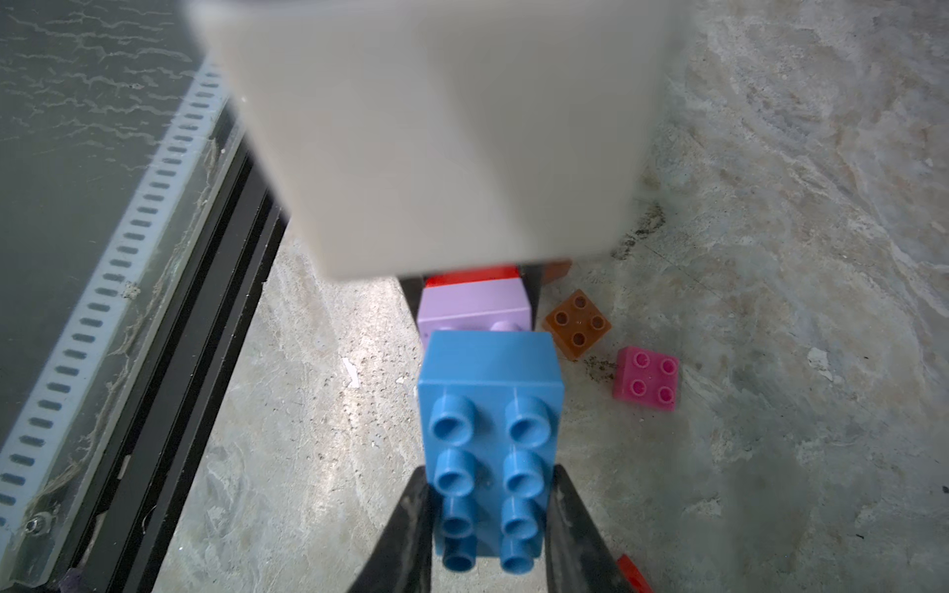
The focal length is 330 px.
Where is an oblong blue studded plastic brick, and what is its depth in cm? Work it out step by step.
Location: (525, 412)
Endpoints: (525, 396), (530, 447)
Apparent span = √((530 - 525)² + (447 - 396)²) = 51 px
Actual span ≈ 1.2 cm
Distance = focal length · actual span / apparent span = 330 · 1.2 / 51 = 7.8 cm
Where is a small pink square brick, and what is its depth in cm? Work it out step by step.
Location: (647, 371)
Endpoints: (617, 371), (677, 385)
Apparent span = √((677 - 617)² + (385 - 371)²) = 62 px
Actual span ≈ 3.5 cm
Distance = focal length · actual span / apparent span = 330 · 3.5 / 62 = 18.6 cm
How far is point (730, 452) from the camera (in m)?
0.206
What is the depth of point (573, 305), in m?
0.214
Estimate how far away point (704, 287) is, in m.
0.233
